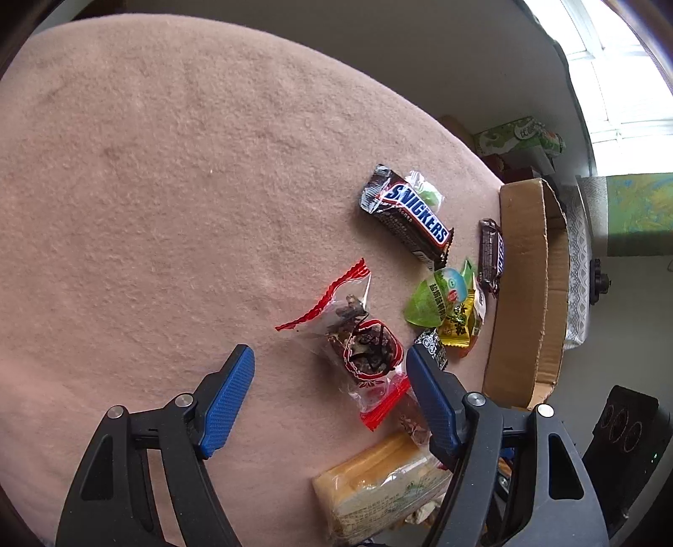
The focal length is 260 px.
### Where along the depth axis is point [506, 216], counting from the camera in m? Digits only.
0.245

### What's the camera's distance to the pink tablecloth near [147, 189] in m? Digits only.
0.093

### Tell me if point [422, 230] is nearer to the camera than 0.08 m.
no

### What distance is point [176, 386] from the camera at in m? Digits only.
0.100

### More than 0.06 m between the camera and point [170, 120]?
yes

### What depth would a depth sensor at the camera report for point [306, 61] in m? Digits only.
0.130

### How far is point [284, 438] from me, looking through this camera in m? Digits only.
0.126

